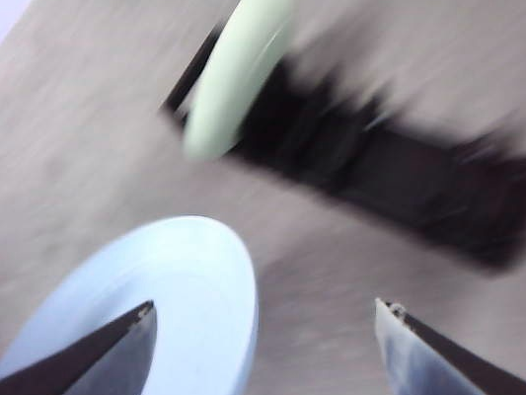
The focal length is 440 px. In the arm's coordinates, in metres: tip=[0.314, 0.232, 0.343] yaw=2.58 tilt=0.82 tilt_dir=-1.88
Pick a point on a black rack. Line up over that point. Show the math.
Black rack: at (415, 180)
Going straight down, the gripper lands at: (361, 390)
Gap right in the image ≈ 0.074 m
Gap up in the image ≈ 0.209 m
Image right, in the arm's axes = (cos(yaw), sin(yaw)) = (cos(2.58), sin(2.58)) = (-0.846, 0.533)
Image up, in the arm's axes = (-sin(yaw), cos(yaw)) = (-0.533, -0.846)
Move = gap right × image right + gap up × image up = 0.074 × (-0.846, 0.533) + 0.209 × (-0.533, -0.846) = (-0.174, -0.137) m
New position = tip + move = (0.314, 0.232) + (-0.174, -0.137) = (0.140, 0.095) m
Length of the move = √((-0.174)² + (-0.137)²) = 0.221 m
Lined up before the move (within 0.02 m)? 0.221 ≥ 0.02, so no
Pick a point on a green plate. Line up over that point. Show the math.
Green plate: at (239, 74)
Going straight down, the gripper lands at: (361, 390)
Gap right in the image ≈ -0.078 m
Gap up in the image ≈ 0.258 m
Image right, in the arm's axes = (cos(yaw), sin(yaw)) = (cos(2.58), sin(2.58)) = (-0.846, 0.533)
Image up, in the arm's axes = (-sin(yaw), cos(yaw)) = (-0.533, -0.846)
Move = gap right × image right + gap up × image up = -0.078 × (-0.846, 0.533) + 0.258 × (-0.533, -0.846) = (-0.072, -0.260) m
New position = tip + move = (0.314, 0.232) + (-0.072, -0.260) = (0.242, -0.028) m
Length of the move = √((-0.072)² + (-0.260)²) = 0.270 m
Lined up before the move (within 0.02 m)? 0.270 ≥ 0.02, so no
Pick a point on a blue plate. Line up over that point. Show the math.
Blue plate: at (189, 307)
Going straight down, the gripper lands at: (361, 390)
Gap right in the image ≈ -0.097 m
Gap up in the image ≈ 0.041 m
Image right, in the arm's axes = (cos(yaw), sin(yaw)) = (cos(2.58), sin(2.58)) = (-0.846, 0.533)
Image up, in the arm's axes = (-sin(yaw), cos(yaw)) = (-0.533, -0.846)
Move = gap right × image right + gap up × image up = -0.097 × (-0.846, 0.533) + 0.041 × (-0.533, -0.846) = (0.060, -0.086) m
New position = tip + move = (0.314, 0.232) + (0.060, -0.086) = (0.374, 0.146) m
Length of the move = √(0.060² + (-0.086)²) = 0.105 m
Lined up before the move (within 0.02 m)? 0.105 ≥ 0.02, so no
